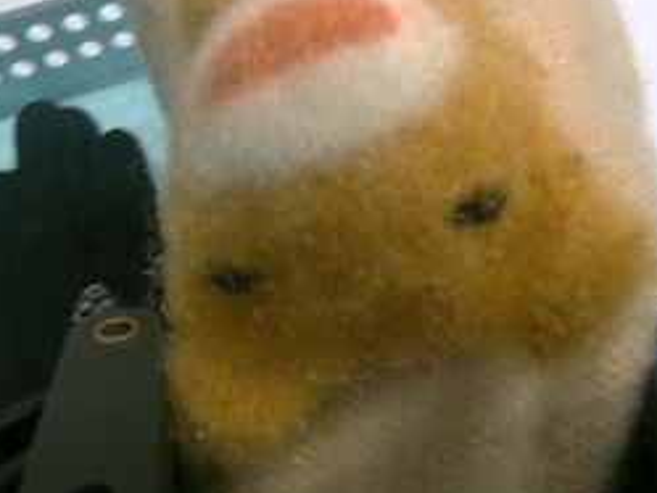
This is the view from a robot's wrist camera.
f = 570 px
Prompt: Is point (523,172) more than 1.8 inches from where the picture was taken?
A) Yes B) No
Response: A

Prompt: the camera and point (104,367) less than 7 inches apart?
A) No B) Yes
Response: B

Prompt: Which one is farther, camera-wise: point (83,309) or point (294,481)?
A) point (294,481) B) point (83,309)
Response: B

